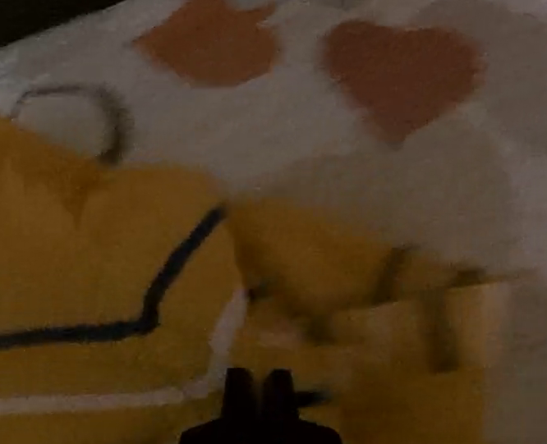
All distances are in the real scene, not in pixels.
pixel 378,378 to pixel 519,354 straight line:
6.7 cm
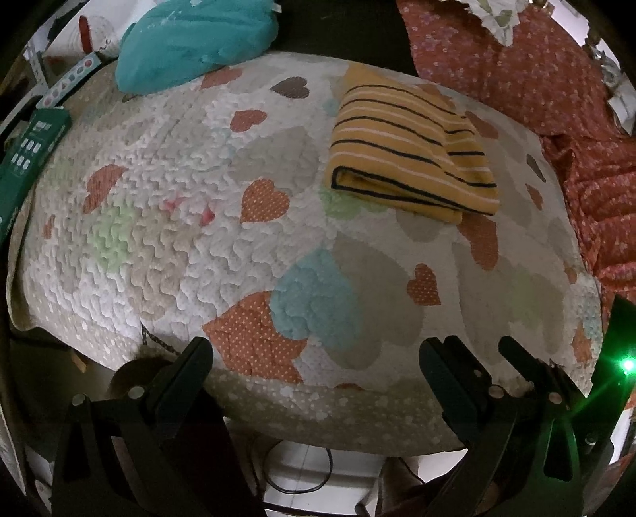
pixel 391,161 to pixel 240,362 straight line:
25.4 cm
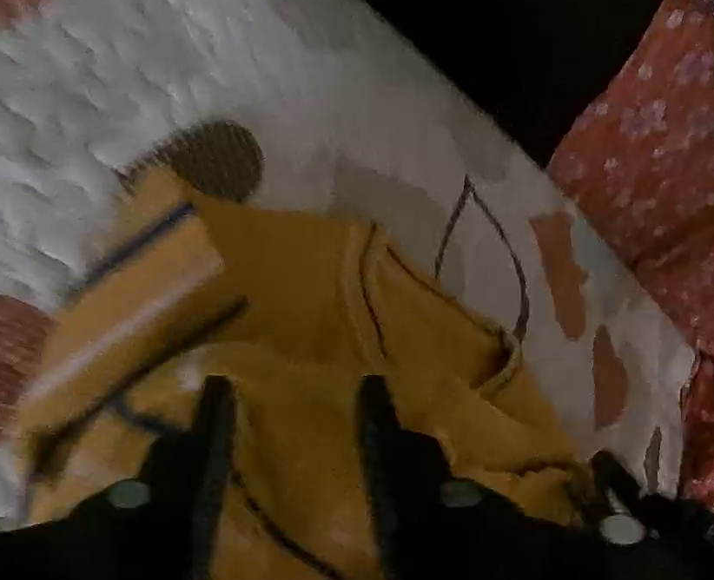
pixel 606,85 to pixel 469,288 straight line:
20.8 cm
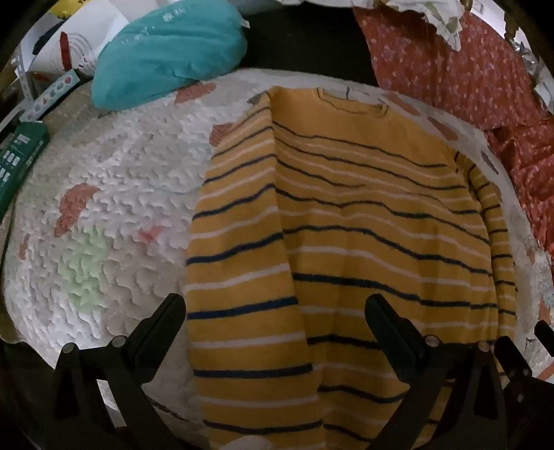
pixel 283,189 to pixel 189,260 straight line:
10.4 cm
